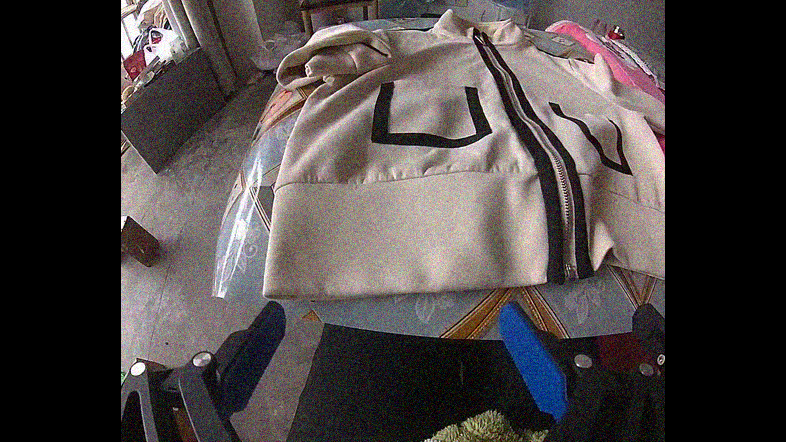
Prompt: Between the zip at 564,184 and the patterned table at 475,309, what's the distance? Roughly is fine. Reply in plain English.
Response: Roughly 12 cm.

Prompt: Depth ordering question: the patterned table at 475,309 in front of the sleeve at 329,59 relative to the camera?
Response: yep

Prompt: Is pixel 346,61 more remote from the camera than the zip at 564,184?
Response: yep

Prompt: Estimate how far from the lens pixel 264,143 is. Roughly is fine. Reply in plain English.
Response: 27 cm.

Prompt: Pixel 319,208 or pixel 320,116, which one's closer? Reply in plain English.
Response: Pixel 319,208 is closer.

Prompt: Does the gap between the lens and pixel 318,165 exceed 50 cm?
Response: nope

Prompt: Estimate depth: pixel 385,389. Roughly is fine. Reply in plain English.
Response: Estimated at 20 cm.

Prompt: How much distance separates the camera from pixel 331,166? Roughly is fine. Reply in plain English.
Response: That's 21 cm.

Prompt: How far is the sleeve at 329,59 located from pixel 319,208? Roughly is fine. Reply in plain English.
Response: It's about 22 cm.

